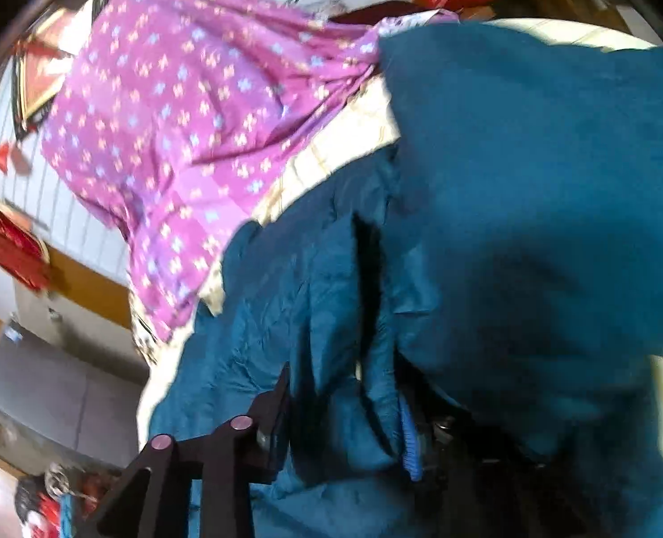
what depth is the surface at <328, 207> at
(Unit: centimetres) Roughly 21.8 cm from the viewpoint.
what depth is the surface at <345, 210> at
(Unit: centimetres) Roughly 19.5 cm from the viewpoint.
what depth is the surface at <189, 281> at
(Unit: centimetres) Roughly 67.2 cm from the viewpoint.
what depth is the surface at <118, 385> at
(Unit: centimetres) Roughly 114.2 cm from the viewpoint.
